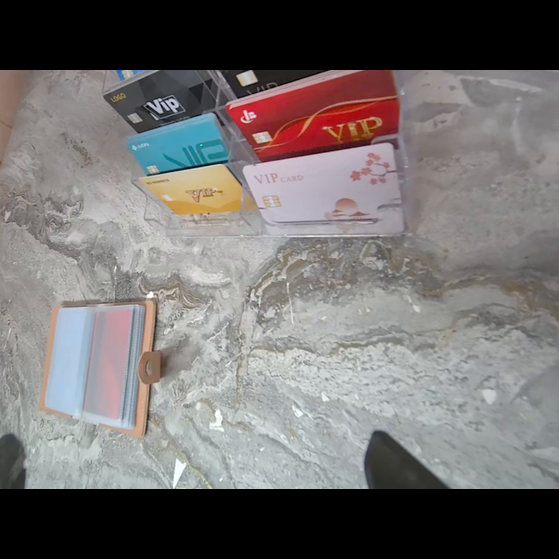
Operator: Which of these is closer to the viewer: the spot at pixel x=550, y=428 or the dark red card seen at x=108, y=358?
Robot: spot at pixel x=550, y=428
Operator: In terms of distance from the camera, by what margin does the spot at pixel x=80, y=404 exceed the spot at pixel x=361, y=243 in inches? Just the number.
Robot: 2.6
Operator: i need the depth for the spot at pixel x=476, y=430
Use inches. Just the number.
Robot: 7.7
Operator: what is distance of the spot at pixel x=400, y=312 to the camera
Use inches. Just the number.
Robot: 8.6
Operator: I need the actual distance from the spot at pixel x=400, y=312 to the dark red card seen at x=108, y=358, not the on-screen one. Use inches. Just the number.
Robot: 9.2
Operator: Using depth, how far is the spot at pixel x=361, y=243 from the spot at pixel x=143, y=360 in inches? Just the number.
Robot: 6.6
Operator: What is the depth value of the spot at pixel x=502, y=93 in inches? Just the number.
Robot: 8.6
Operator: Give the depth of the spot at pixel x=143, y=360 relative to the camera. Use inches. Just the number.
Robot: 9.8
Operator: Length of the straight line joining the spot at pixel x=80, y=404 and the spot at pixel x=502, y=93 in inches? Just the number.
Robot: 14.6
